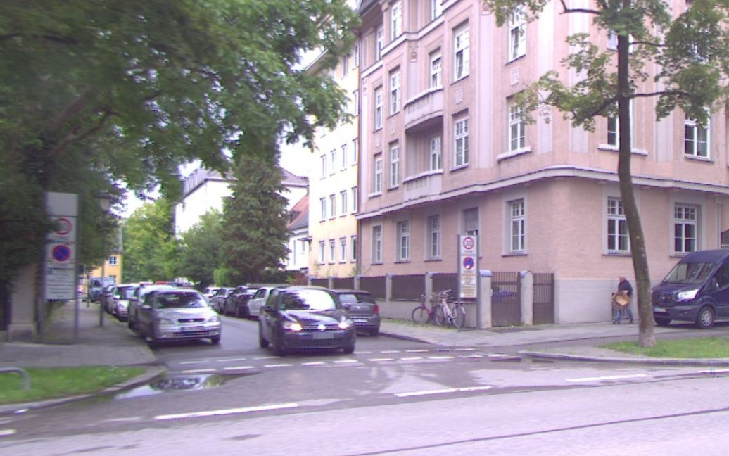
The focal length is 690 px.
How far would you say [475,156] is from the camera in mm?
27238

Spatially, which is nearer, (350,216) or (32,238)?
(32,238)

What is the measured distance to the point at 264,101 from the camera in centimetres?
1603

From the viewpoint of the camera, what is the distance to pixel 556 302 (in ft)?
74.0

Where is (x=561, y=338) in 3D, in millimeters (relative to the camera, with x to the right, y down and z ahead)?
(5045, 2714, 17117)

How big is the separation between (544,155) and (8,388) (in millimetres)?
17899

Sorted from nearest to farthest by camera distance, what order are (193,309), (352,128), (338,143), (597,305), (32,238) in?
(32,238) → (193,309) → (597,305) → (352,128) → (338,143)

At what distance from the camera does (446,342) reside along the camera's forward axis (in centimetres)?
1678

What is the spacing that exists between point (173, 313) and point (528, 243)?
12.1m

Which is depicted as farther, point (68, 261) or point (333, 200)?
point (333, 200)

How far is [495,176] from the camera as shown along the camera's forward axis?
25.8m

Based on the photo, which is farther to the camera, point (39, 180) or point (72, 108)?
point (72, 108)

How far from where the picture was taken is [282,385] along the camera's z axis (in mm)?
10415

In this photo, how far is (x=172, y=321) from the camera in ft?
61.1

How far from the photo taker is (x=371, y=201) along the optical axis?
37884 millimetres

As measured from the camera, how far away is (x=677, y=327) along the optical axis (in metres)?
18.9

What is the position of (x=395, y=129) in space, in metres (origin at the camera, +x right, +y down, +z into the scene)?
(1.60, -4.61, 34.50)

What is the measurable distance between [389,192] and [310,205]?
15128 mm

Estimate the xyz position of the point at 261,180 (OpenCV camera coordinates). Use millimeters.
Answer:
(-7331, -3324, 53374)

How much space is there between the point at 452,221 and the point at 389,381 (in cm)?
1973

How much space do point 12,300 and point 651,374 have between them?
14098 mm

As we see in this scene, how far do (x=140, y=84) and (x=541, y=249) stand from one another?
14.8 metres

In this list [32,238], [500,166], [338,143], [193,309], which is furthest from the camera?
[338,143]
